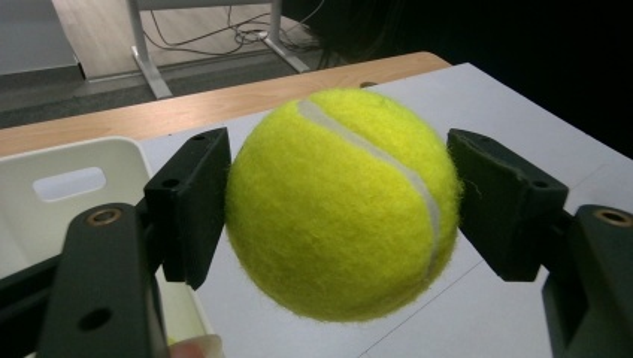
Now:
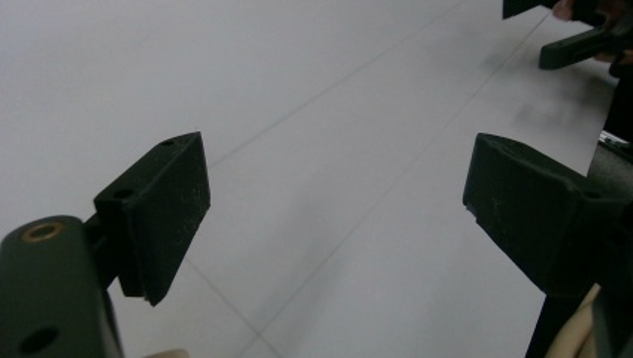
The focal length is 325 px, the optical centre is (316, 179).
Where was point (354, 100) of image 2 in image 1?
hidden
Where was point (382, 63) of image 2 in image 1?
hidden
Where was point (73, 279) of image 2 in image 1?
on the gripper
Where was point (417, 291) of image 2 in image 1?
out of view
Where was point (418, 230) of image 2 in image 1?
out of view
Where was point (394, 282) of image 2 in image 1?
out of view
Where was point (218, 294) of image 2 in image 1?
out of view
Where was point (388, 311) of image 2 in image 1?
out of view
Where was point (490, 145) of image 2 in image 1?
on the gripper
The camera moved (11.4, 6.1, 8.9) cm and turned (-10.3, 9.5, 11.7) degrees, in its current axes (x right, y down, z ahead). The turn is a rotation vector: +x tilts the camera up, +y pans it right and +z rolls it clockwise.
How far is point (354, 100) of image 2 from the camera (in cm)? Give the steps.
Match in image 1: hidden, so can't triangulate
Depth by eye ≈ 26.6 cm
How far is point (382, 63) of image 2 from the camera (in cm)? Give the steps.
Match in image 1: hidden, so can't triangulate
Depth by eye ≈ 30.7 cm
